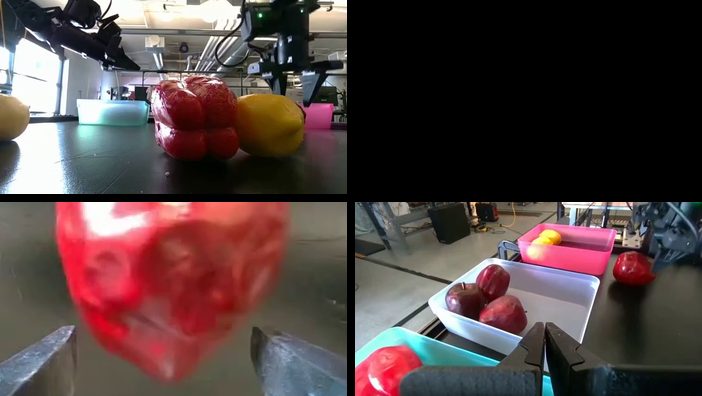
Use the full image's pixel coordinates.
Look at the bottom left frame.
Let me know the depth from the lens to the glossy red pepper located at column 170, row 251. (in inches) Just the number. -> 3.2
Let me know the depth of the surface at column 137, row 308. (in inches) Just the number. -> 3.5
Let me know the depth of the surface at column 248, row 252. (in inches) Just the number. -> 3.7
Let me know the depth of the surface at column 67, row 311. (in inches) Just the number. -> 6.2
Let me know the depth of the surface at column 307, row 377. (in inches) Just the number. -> 3.2
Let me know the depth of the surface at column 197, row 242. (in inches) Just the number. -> 3.3
